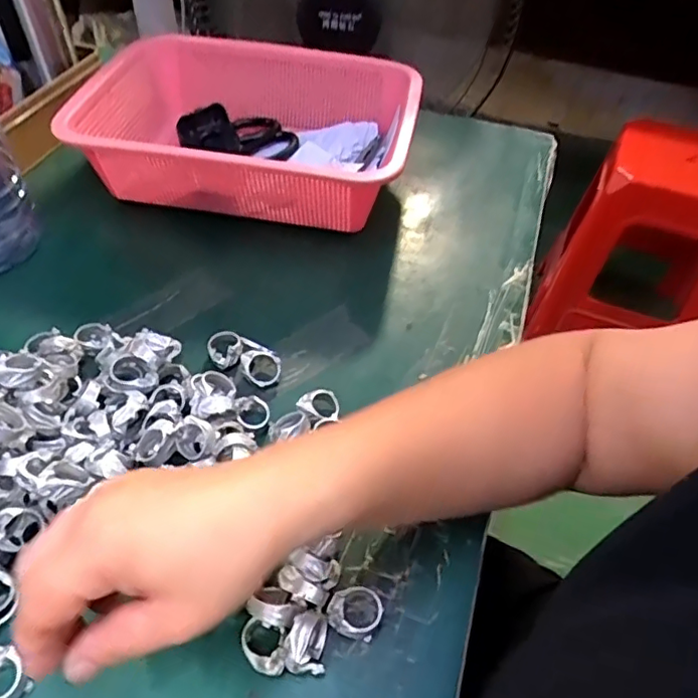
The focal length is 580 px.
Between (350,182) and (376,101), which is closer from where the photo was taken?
(350,182)

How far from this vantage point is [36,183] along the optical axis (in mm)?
544

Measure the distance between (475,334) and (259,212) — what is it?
218 millimetres

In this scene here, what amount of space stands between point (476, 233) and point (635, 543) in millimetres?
357

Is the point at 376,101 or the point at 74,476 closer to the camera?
the point at 74,476

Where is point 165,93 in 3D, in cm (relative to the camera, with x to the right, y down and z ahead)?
(-19.2, -26.8, 61.0)

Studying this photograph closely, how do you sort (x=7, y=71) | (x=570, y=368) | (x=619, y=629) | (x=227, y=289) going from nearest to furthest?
(x=619, y=629) → (x=570, y=368) → (x=227, y=289) → (x=7, y=71)

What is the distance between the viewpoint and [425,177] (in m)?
0.602

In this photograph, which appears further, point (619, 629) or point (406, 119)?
point (406, 119)

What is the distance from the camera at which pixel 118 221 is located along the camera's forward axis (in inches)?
20.95

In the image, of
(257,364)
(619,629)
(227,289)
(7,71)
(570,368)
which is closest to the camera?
(619,629)

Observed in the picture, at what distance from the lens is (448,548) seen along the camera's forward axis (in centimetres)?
34.8

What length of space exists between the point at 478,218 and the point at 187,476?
39.7 cm

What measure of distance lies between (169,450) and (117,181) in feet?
0.914

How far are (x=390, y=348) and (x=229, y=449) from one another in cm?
15.4

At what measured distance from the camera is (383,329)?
0.467 m

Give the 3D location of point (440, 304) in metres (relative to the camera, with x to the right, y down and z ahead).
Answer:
(0.075, -0.037, 0.482)

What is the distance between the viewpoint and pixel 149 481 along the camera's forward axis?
242 mm

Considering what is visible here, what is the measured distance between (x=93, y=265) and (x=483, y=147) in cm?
44.3

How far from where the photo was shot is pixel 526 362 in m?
0.334

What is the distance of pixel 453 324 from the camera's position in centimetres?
46.8

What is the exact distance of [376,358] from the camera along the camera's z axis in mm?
442

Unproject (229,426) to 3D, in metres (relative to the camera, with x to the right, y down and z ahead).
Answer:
(-0.076, 0.050, 0.372)
